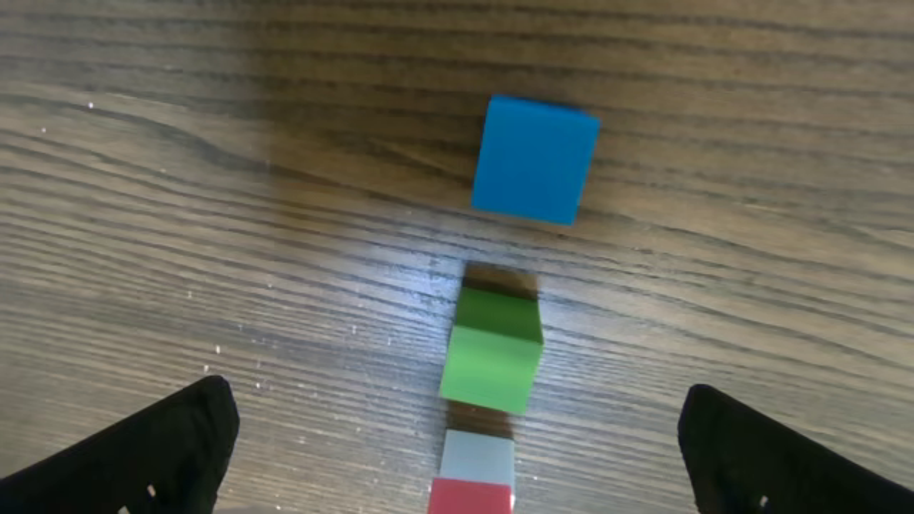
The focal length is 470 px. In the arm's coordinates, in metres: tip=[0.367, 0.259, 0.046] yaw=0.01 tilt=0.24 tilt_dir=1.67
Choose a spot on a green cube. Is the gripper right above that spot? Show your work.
Green cube: at (496, 333)
Going straight down, the gripper lands at: (471, 317)
Gap right in the picture ≈ 0.007 m
Gap up in the picture ≈ -0.003 m
Picture right, in the arm's axes = (cos(yaw), sin(yaw)) = (cos(0.01), sin(0.01)) = (1.000, 0.010)
Picture up, in the arm's axes = (-sin(yaw), cos(yaw)) = (-0.010, 1.000)
Move = gap right × picture right + gap up × picture up = 0.007 × (1.000, 0.010) + (-0.003) × (-0.010, 1.000) = (0.007, -0.003) m
Goal = tip + move = (0.367, 0.259) + (0.007, -0.003) = (0.374, 0.256) m
Distance to move = √(0.007² + (-0.003)²) = 0.008 m
Lined up (within 0.02 m)? 0.008 < 0.02, so yes
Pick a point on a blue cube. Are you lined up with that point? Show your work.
Blue cube: at (537, 136)
Going straight down, the gripper lands at: (471, 317)
Gap right in the picture ≈ 0.016 m
Gap up in the picture ≈ 0.050 m
Picture right, in the arm's axes = (cos(yaw), sin(yaw)) = (cos(0.01), sin(0.01)) = (1.000, 0.010)
Picture up, in the arm's axes = (-sin(yaw), cos(yaw)) = (-0.010, 1.000)
Move = gap right × picture right + gap up × picture up = 0.016 × (1.000, 0.010) + 0.050 × (-0.010, 1.000) = (0.015, 0.050) m
Goal = tip + move = (0.367, 0.259) + (0.015, 0.050) = (0.382, 0.309) m
Distance to move = √(0.015² + 0.050²) = 0.052 m
Lined up (within 0.02 m)? 0.052 ≥ 0.02, so no
